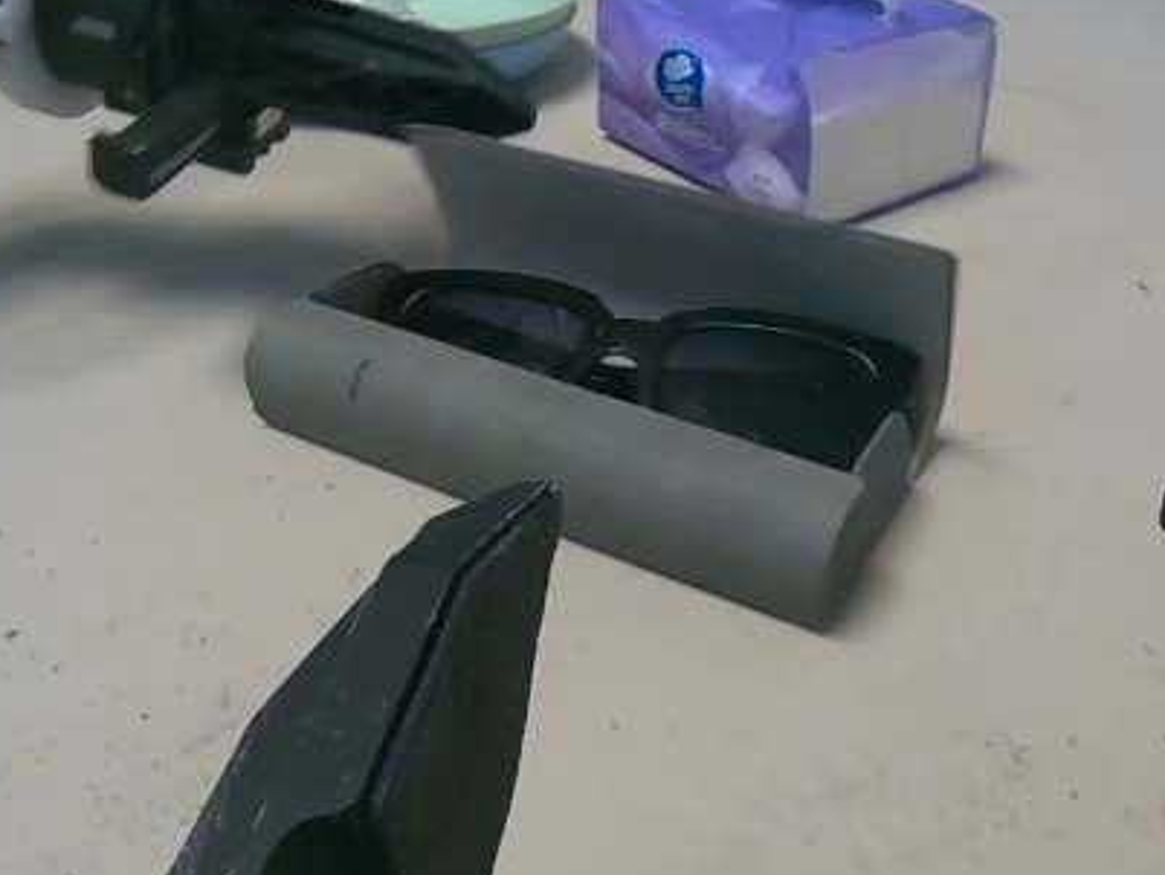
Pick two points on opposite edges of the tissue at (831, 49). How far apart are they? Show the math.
Real size ≈ 14.5 cm
Endpoints: (599, 14), (989, 73)
Size in pixels = √((989 - 599)² + (73 - 14)²) = 394 px
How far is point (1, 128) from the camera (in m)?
0.420
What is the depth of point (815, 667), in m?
0.223
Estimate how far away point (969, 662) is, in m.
0.227
